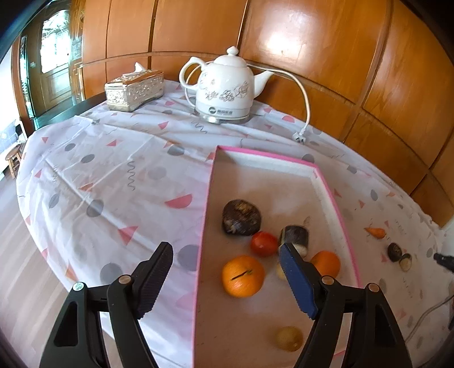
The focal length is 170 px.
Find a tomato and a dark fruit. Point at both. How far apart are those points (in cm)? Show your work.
Tomato: at (264, 243), depth ~ 17.9 cm
Dark fruit: at (241, 217), depth ~ 19.2 cm
Difference across the image ~ 3.6 cm
Depth difference = 19.2 - 17.9 = 1.3 cm
Straight-line distance = sqrt(difference across the image**2 + depth difference**2) = sqrt(3.6**2 + 1.3**2) = 3.8 cm
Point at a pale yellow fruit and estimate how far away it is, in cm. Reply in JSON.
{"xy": [289, 338], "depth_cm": 11.1}
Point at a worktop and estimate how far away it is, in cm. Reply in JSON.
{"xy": [99, 175], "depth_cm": 23.2}
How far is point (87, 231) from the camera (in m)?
0.167
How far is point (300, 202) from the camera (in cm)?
25.8
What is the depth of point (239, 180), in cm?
26.6
